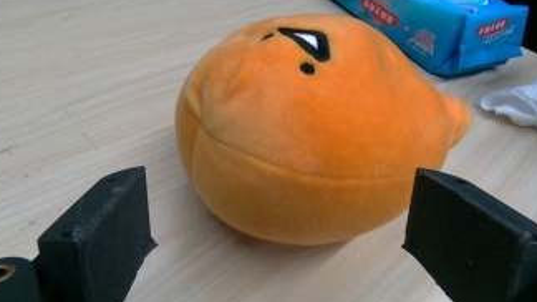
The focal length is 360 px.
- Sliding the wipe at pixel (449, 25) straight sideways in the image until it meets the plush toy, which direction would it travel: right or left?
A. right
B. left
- B
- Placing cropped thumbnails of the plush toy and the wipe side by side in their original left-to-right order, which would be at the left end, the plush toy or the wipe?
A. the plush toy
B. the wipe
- A
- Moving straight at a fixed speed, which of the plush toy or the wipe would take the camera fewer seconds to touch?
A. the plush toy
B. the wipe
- A
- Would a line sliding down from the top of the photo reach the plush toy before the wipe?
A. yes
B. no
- B
